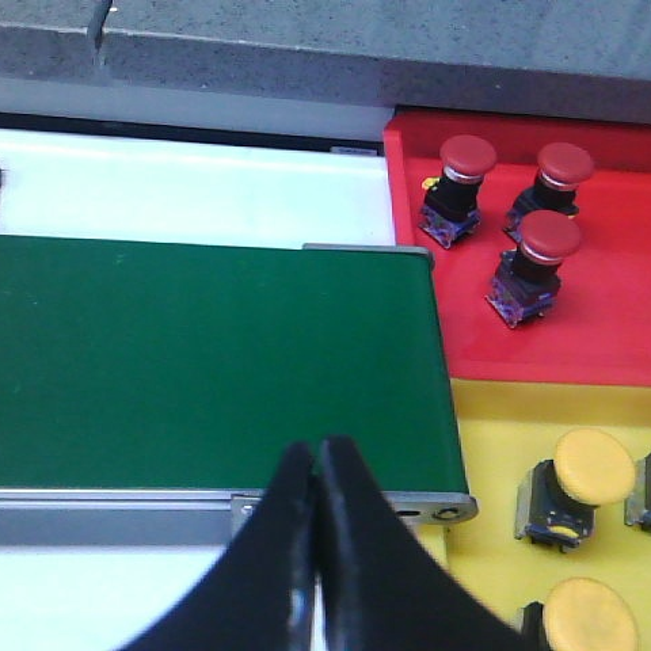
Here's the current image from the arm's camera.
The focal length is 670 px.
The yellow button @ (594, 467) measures 3.6 centimeters across.
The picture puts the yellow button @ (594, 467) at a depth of 31.2 centimeters.
